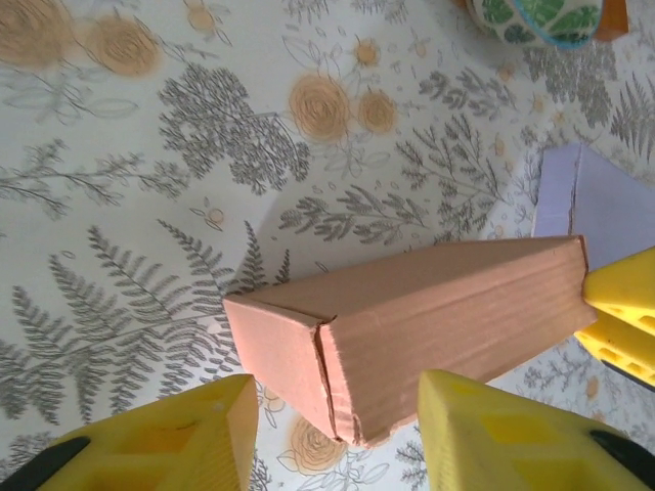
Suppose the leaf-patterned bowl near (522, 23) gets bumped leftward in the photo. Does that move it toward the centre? yes
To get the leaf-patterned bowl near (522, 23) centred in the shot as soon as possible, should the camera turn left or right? right
